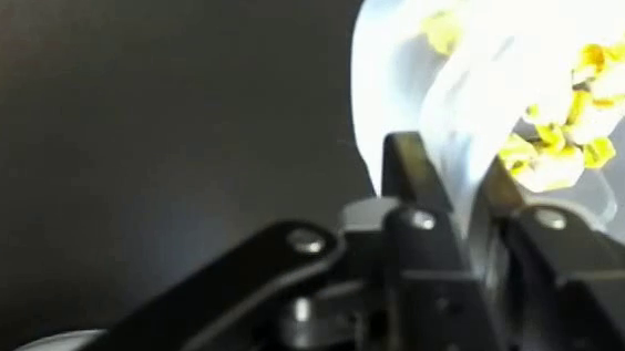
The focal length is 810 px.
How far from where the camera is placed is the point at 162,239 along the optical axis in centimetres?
31.6

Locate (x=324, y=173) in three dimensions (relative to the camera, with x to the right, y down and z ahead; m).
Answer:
(0.004, -0.001, 0.307)

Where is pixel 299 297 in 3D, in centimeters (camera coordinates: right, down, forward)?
(-0.2, 1.7, 11.5)

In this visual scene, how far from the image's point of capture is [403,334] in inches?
3.81

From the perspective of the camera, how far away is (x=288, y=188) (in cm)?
30.9

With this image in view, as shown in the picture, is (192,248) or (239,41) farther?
(192,248)

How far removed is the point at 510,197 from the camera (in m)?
0.14

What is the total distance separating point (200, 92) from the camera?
263 millimetres

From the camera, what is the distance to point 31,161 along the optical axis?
27.0 centimetres

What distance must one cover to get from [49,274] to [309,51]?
0.464ft

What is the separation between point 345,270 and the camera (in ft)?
0.41

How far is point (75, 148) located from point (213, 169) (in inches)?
1.94

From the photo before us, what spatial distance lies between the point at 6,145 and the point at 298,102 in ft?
0.32

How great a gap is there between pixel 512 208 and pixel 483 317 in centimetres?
4.2

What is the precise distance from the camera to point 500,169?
150mm

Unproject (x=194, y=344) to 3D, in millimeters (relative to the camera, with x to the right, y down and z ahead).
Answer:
(-14, 20, 99)

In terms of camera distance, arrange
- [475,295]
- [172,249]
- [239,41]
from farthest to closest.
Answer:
[172,249]
[239,41]
[475,295]

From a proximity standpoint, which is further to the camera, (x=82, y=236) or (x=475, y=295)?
(x=82, y=236)

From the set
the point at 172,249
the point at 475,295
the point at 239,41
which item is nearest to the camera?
the point at 475,295

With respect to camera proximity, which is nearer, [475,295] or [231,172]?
[475,295]

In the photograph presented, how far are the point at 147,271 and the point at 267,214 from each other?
56 millimetres

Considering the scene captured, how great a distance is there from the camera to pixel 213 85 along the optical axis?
262 millimetres

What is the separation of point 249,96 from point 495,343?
186 mm
